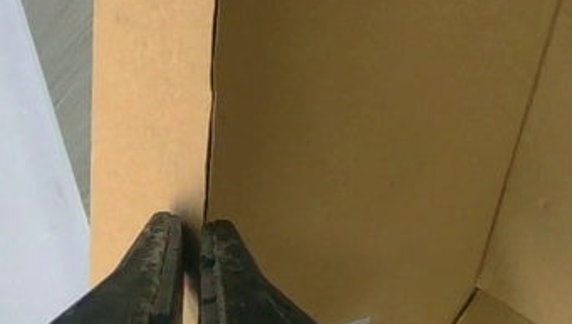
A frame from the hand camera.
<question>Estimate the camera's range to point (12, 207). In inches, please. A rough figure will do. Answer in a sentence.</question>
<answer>Point (12, 207) appears at a camera distance of 27 inches.</answer>
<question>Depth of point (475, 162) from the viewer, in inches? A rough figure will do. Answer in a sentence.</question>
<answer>The estimated depth of point (475, 162) from the camera is 11 inches.</answer>
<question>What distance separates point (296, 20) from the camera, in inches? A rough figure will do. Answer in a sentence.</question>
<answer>The depth of point (296, 20) is 8 inches.</answer>
